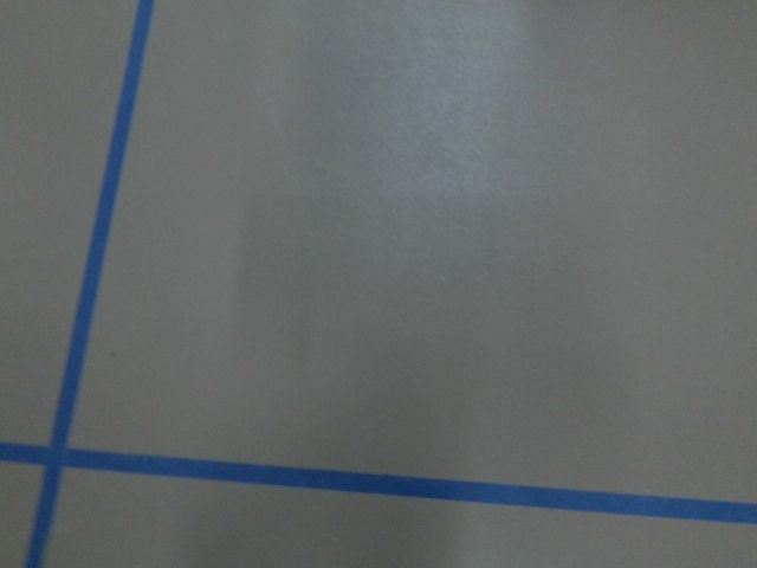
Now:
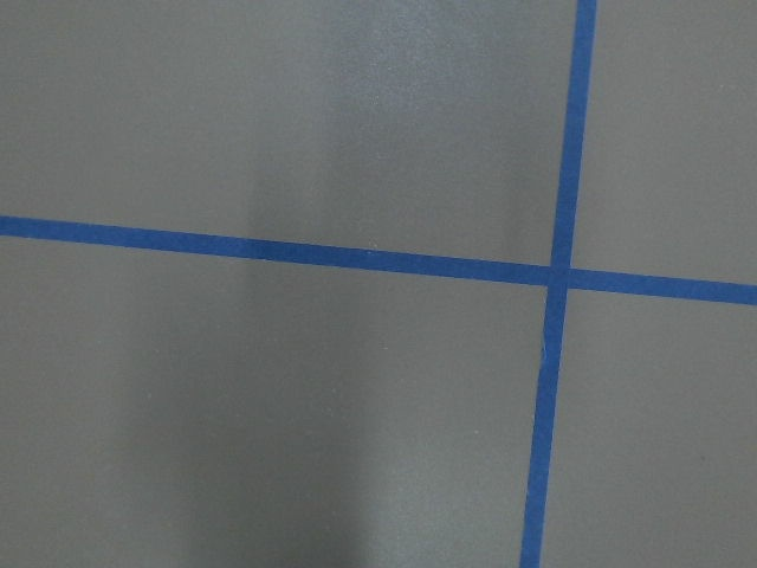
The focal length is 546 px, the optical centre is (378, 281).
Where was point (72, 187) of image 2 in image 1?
[360, 442]
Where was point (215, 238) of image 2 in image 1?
[503, 489]
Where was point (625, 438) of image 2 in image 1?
out of view
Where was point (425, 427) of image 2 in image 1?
out of view
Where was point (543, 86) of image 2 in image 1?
out of view
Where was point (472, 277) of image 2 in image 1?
out of view
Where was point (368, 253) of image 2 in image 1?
[658, 499]
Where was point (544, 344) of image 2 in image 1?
out of view
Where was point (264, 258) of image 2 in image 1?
[553, 508]
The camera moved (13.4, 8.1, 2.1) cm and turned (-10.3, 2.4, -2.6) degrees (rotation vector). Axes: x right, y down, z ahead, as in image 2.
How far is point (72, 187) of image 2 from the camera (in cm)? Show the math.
Match in image 1: (360, 442)
Lens distortion: small
With the camera's turn undone = (360, 442) rotated by (10.3, -2.4, 2.6) degrees = (333, 338)
Shift in x = 333 - 72 = 261 px
Pixels from centre = 333 - 378 = -45 px
Depth = (focal length · move right - pixels from centre · move ahead) / shift = (546 · 13.4 - (-45) · 2.1) / 261 = (7316.4 - (-94.5)) / 261 = 7410.9 / 261 = 28.4 cm
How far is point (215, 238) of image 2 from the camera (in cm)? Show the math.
Match in image 1: (503, 489)
Lens distortion: small
With the camera's turn undone = (503, 489) rotated by (10.3, -2.4, 2.6) degrees = (467, 386)
Shift in x = 467 - 215 = 252 px
Pixels from centre = 467 - 378 = 89 px
Depth = (focal length · move right - pixels from centre · move ahead) / shift = (546 · 13.4 - 89 · 2.1) / 252 = (7316.4 - 186.9) / 252 = 7129.5 / 252 = 28.3 cm
